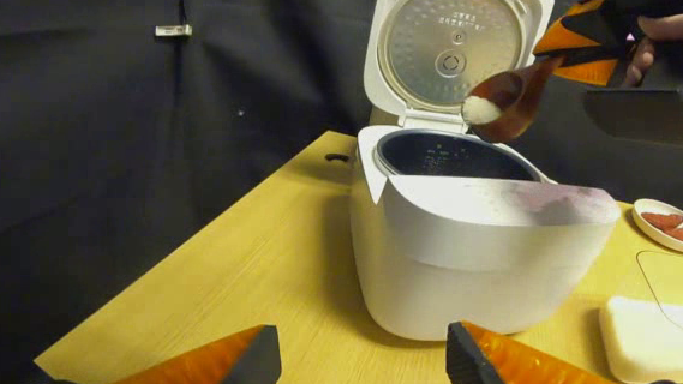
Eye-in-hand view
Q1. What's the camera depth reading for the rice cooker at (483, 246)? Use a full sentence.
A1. Looking through the camera, the rice cooker at (483, 246) is about 11.0 inches away.

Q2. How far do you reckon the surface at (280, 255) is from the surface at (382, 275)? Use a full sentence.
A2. The estimated distance from the surface at (382, 275) to the surface at (280, 255) is 6.8 inches.

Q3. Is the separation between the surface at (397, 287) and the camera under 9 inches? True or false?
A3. False.

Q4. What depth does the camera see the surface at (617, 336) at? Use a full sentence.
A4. Relative to the camera, the surface at (617, 336) sits at a depth of 13.0 inches.

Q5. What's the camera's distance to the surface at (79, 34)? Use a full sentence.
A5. The z-distance from the camera to the surface at (79, 34) is 21.8 inches.

